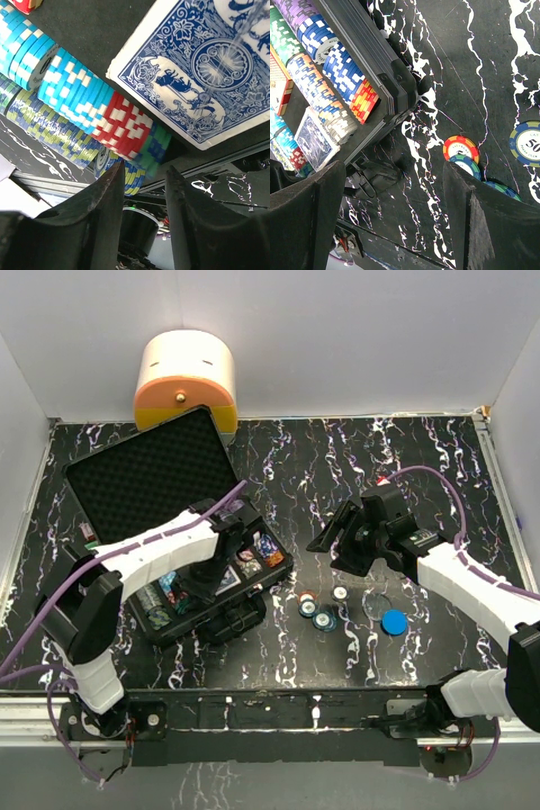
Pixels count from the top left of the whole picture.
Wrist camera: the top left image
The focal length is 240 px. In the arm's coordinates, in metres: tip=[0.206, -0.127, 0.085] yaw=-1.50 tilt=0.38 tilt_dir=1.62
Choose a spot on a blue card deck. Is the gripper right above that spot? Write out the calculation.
Blue card deck: at (251, 62)
Where the gripper would land: (145, 162)
Error right in the image ≈ 0.039 m
Error up in the image ≈ 0.077 m
Image right, in the arm's axes = (cos(yaw), sin(yaw)) = (cos(-1.50), sin(-1.50)) = (0.071, -0.997)
Image up, in the arm's axes = (-sin(yaw), cos(yaw)) = (0.997, 0.071)
Move = error right × image right + error up × image up = 0.039 × (0.071, -0.997) + 0.077 × (0.997, 0.071) = (0.080, -0.033) m
Goal = tip + move = (0.206, -0.127) + (0.080, -0.033) = (0.286, -0.160) m
Distance to move = √(0.080² + (-0.033)²) = 0.087 m
Lined up (within 0.02 m)? 0.087 ≥ 0.02, so no
